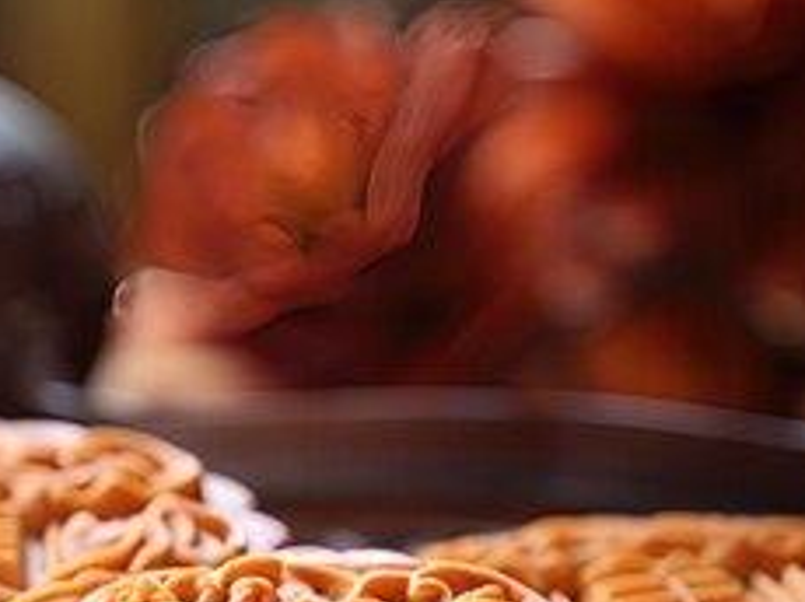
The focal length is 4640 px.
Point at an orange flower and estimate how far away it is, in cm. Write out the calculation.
Position in the image: (302, 155)
Opposite edges: (148, 285), (488, 5)
Apparent span = sqrt((488 - 148)**2 + (285 - 5)**2) = 440 px
True span ~ 6.8 cm
Distance from the camera = focal length * true span / apparent span = 4640 * 6.8 / 440 = 71.7 cm
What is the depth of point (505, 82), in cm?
71.6
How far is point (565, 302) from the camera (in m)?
0.730
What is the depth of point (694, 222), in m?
0.727
